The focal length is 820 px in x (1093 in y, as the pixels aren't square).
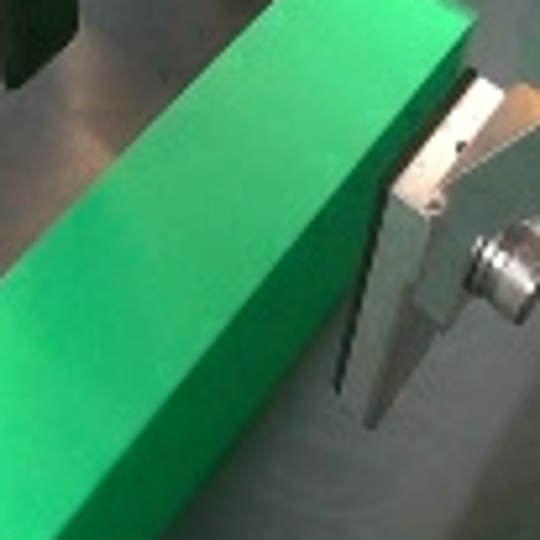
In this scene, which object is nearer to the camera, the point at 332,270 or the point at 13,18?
the point at 13,18

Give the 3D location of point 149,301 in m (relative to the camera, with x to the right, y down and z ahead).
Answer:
(-0.022, 0.004, 0.150)

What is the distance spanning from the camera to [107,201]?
0.161 m

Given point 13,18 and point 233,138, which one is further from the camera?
point 233,138

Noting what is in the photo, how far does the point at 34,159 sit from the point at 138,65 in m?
0.040

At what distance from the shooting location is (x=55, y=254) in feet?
0.503

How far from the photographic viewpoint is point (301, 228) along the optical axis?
0.162 meters

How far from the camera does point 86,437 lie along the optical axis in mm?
135

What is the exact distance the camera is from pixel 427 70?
7.34 inches

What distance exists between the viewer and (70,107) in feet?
0.743

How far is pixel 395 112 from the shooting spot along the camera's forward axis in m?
0.179

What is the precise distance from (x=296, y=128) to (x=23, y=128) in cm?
8.6

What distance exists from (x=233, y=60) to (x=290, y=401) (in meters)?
0.058

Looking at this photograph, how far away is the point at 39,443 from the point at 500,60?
0.553 ft

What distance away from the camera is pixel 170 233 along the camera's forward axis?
15.8 cm

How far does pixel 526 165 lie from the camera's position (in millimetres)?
106

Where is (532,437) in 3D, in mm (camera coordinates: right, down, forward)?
(51, 25, 169)

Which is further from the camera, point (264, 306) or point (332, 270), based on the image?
point (332, 270)

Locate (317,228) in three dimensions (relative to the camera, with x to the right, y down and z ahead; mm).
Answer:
(9, -6, 167)

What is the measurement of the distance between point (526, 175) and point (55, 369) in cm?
8.0
